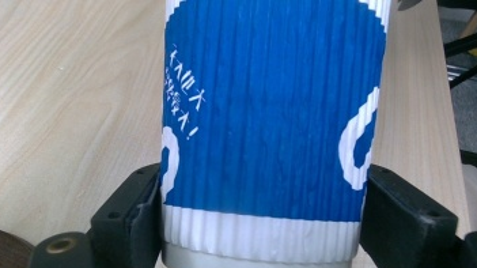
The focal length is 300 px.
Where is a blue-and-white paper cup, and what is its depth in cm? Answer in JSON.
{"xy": [272, 71], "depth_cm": 6.0}
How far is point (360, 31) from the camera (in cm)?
6.3
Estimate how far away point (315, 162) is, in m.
0.062
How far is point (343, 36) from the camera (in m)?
0.061
